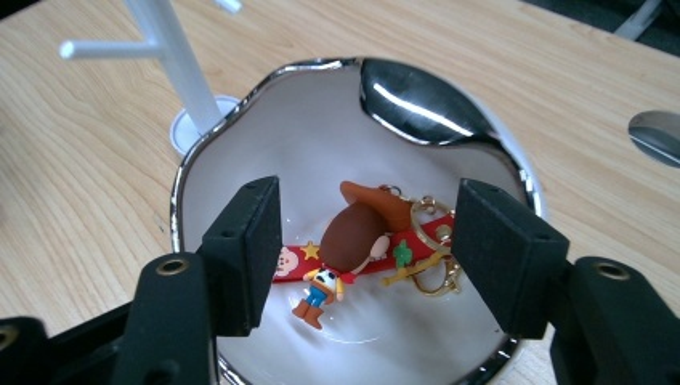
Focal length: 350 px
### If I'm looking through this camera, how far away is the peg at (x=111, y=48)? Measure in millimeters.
about 154 millimeters

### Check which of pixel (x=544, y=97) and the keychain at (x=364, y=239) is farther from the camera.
pixel (x=544, y=97)

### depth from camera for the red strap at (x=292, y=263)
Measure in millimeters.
about 170 millimeters

